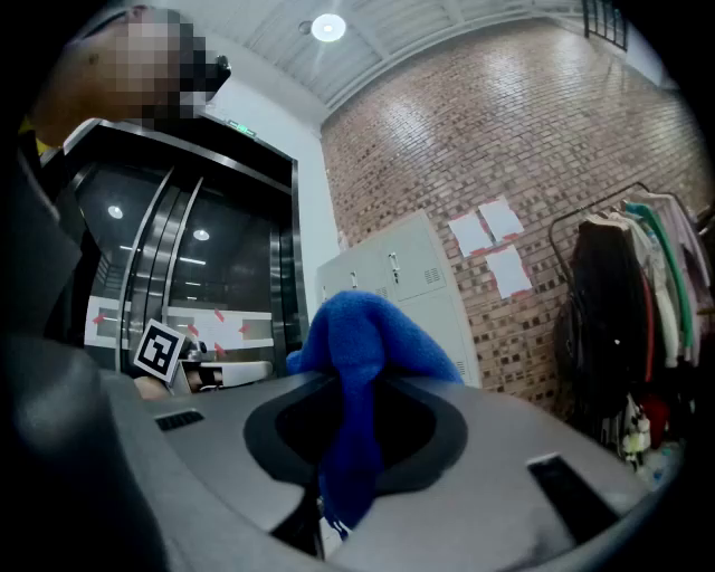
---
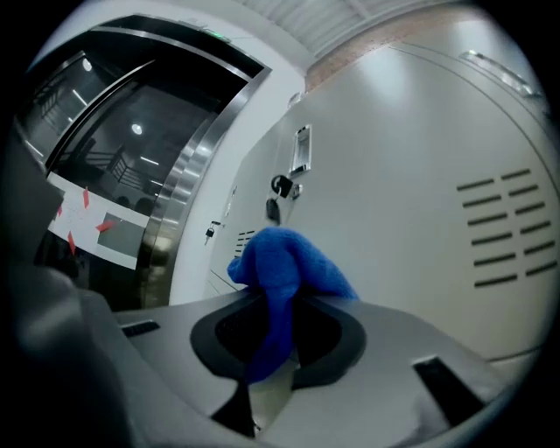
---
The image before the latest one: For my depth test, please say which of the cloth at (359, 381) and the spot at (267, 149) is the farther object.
The spot at (267, 149) is deeper.
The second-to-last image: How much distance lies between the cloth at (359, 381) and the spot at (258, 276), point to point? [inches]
Just about 52.5 inches.
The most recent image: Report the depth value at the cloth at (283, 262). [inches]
The depth is 3.3 inches.
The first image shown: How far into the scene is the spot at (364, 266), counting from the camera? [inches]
It's roughly 40.2 inches from the lens.
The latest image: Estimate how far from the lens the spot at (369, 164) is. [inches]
I'd estimate 3.5 inches.
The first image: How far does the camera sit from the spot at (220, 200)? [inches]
Estimated at 42.5 inches.
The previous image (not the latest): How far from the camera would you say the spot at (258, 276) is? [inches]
Roughly 46.1 inches.
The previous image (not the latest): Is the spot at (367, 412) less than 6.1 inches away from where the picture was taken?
yes
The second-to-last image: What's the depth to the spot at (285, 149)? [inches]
Estimated at 65.8 inches.
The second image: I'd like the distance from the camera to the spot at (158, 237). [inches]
That's 12.1 inches.
